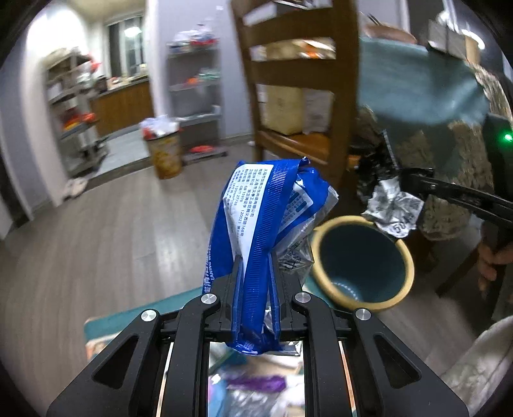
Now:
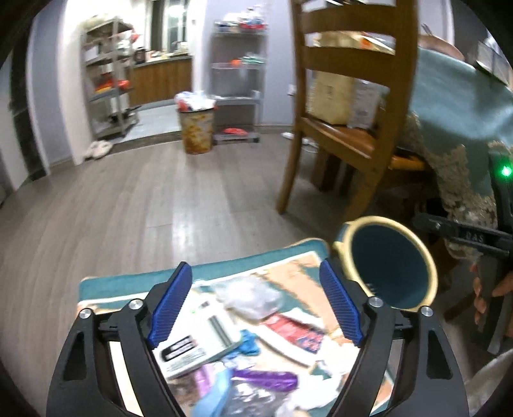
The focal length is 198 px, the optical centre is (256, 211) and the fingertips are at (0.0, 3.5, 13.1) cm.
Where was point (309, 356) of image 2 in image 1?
[293, 359]
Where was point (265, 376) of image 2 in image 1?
[255, 381]
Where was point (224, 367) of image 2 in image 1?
[220, 378]
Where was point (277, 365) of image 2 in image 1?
[266, 370]
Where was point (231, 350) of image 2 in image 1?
[221, 363]
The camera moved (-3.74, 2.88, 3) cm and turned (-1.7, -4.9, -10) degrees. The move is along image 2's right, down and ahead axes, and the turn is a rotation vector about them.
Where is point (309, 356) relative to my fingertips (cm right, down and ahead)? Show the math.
In image 1: (293, 359)
Lens distortion: too large to triangulate
Estimated depth ≈ 21.9 cm
Right of the camera ≈ 7.6 cm
Down from the camera ≈ 20.9 cm
Offset = (right, down, depth) - fingertips = (7.6, 20.9, 21.9) - (0.0, 3.5, 13.1) = (7.6, 17.4, 8.8) cm
Between the fingers? no
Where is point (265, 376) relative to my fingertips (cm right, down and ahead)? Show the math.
In image 1: (255, 381)
Lens distortion: too large to triangulate
Estimated depth ≈ 18.5 cm
Right of the camera ≈ 1.1 cm
Down from the camera ≈ 20.8 cm
Offset = (right, down, depth) - fingertips = (1.1, 20.8, 18.5) - (0.0, 3.5, 13.1) = (1.1, 17.3, 5.4) cm
Between the fingers? no
